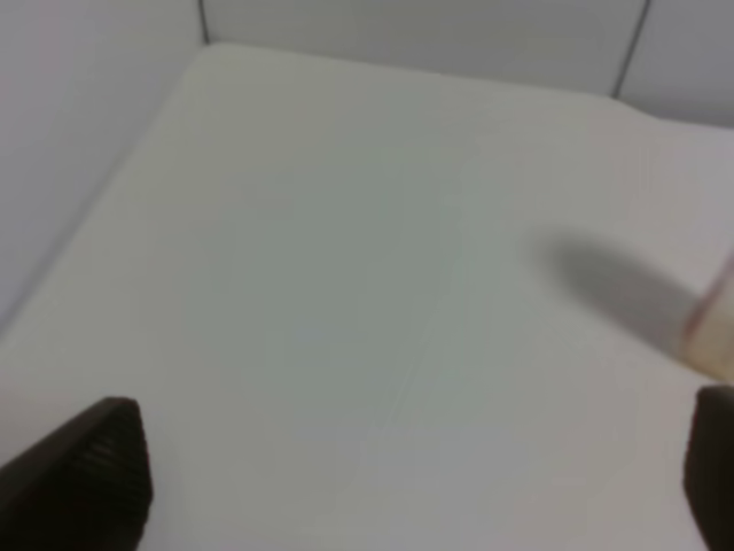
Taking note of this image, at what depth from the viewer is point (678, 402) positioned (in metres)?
0.44

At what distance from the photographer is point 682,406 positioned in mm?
439

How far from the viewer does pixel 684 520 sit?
1.273 feet

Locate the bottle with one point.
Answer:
(713, 327)

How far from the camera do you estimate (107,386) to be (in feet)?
1.44
